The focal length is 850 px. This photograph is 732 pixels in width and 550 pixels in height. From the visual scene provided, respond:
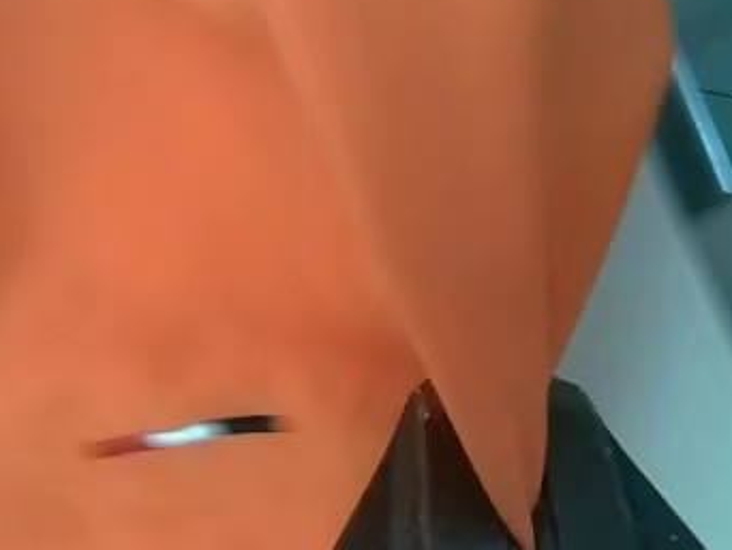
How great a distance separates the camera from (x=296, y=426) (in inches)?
4.16

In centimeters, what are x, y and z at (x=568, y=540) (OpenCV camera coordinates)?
(1.6, 2.1, 6.4)

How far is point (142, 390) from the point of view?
0.112 meters

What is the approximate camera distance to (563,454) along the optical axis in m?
0.071

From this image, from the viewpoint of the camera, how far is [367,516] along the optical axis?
68mm

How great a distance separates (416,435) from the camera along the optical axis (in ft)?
0.241

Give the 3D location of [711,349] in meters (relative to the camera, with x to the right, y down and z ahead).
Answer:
(0.061, 0.013, 0.144)

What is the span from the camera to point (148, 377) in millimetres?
111

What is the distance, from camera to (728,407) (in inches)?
5.65

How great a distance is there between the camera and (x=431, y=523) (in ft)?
0.217

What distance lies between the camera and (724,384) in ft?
0.472

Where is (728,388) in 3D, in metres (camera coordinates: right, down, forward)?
(0.064, 0.020, 0.144)
